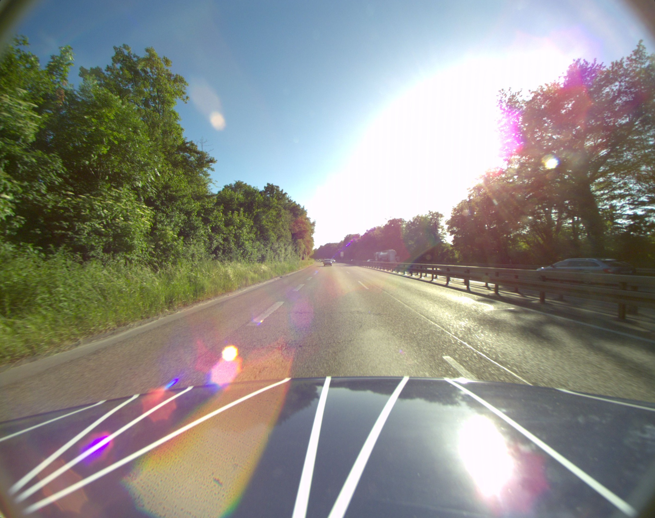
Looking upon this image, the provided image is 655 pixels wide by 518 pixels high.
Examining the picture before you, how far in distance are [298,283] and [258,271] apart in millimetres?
3850

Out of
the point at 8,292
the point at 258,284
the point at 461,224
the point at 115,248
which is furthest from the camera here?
the point at 461,224

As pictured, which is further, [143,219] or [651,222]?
[651,222]

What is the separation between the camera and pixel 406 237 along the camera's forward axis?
200 ft

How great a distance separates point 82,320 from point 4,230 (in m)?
4.34

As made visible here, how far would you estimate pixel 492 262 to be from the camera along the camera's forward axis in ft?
106

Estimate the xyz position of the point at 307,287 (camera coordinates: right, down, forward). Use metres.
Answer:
(-1.25, 1.52, 13.35)

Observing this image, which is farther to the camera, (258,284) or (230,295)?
(258,284)

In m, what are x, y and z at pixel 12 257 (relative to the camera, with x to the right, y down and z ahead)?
(-8.36, -0.11, 6.07)

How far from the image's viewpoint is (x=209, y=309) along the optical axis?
8.15m

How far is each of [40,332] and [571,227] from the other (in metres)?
44.0

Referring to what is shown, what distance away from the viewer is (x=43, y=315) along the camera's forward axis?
450cm

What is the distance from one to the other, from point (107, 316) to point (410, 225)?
6164 cm

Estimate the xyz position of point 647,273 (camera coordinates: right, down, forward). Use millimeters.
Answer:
(15186, 582, 10947)

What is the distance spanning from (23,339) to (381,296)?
9.52m

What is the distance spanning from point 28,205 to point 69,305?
455 centimetres

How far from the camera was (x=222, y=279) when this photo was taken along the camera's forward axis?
1086cm

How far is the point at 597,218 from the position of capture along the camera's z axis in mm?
19166

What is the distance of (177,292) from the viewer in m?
7.63

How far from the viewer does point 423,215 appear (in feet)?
179

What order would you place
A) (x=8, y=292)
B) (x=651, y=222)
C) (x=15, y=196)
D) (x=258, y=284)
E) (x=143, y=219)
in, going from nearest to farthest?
(x=8, y=292), (x=15, y=196), (x=143, y=219), (x=258, y=284), (x=651, y=222)

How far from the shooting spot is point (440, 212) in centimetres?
5264
